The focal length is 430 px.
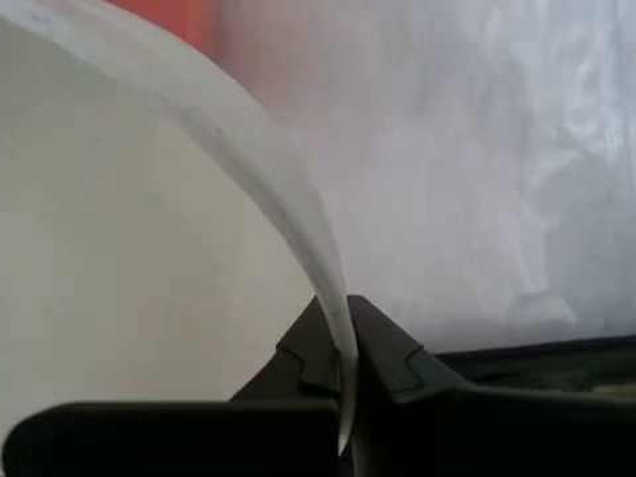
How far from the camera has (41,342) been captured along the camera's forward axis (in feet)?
0.43

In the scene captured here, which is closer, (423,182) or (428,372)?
(428,372)

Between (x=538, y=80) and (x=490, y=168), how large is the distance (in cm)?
4.4

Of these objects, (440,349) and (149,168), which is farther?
(440,349)

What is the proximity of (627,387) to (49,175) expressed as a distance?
29.0cm

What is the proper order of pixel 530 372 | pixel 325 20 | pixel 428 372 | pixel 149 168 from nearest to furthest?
pixel 428 372, pixel 149 168, pixel 325 20, pixel 530 372

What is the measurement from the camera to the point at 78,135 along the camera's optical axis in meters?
0.11

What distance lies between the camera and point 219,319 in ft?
0.42

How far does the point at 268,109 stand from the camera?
224 mm

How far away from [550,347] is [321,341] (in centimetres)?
21.9

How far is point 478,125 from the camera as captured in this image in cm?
20.7

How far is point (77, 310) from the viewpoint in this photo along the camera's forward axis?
0.434 feet

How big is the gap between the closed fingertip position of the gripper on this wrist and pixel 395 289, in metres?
0.16

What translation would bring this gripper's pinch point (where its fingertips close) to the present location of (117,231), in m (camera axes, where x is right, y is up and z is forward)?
(-0.064, 0.021, 0.015)

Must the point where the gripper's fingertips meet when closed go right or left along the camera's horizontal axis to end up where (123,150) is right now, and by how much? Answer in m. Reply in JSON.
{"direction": "left", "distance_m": 0.056}

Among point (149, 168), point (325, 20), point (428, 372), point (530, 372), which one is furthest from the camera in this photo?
point (530, 372)

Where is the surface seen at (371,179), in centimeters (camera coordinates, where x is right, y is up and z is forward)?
(2.8, 3.2, 23.1)

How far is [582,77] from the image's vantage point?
190mm

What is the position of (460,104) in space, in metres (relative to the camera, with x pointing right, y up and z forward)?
(0.067, 0.063, 0.205)

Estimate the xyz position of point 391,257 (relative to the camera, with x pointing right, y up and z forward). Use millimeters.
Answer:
(42, -11, 250)

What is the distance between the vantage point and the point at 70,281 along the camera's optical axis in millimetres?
130

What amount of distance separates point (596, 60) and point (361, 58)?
0.327ft

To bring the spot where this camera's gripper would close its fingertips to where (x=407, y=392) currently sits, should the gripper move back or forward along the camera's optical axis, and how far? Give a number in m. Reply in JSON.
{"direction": "back", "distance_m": 0.049}

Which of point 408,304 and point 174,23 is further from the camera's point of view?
point 408,304

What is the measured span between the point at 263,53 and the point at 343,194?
84 mm

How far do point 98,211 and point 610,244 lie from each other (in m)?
0.23

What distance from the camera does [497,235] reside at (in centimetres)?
23.0
